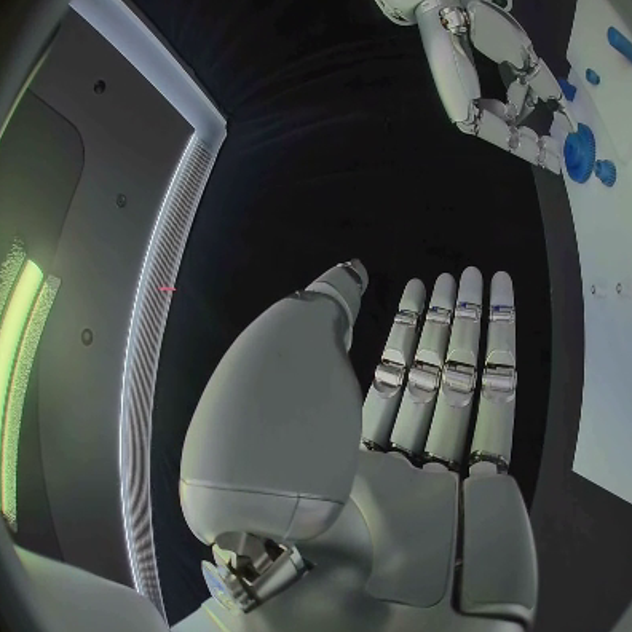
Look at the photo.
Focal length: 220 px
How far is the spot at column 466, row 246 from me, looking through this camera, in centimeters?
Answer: 56.1 cm.
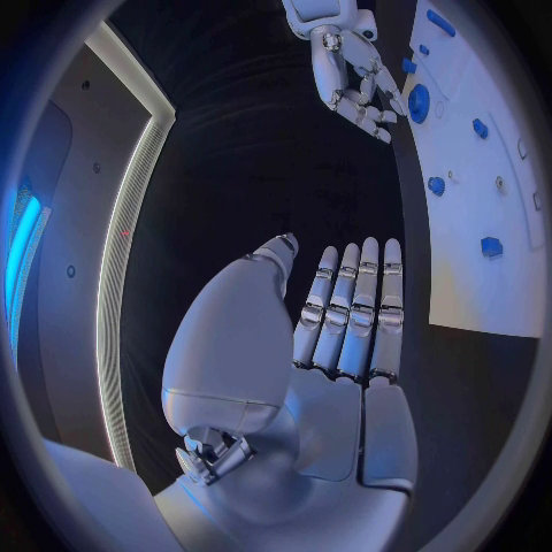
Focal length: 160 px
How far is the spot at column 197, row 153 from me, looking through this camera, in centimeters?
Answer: 91.2 cm.
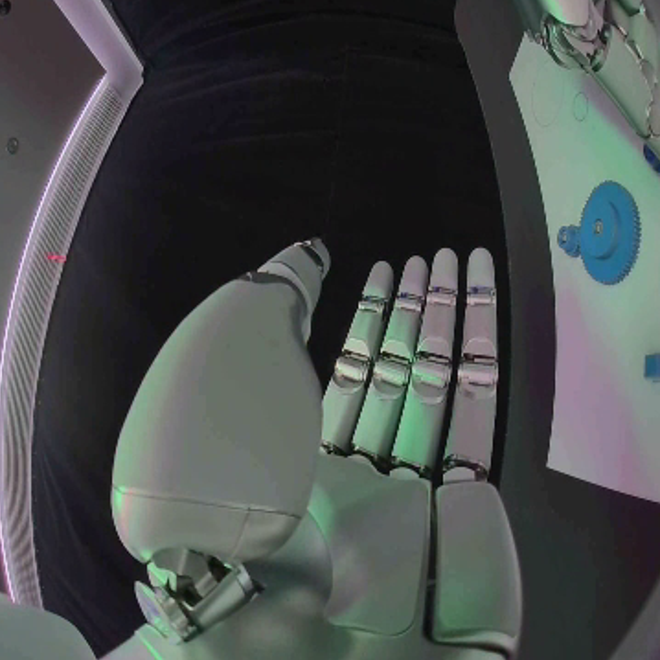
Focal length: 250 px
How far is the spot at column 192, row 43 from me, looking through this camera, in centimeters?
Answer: 85.9 cm.
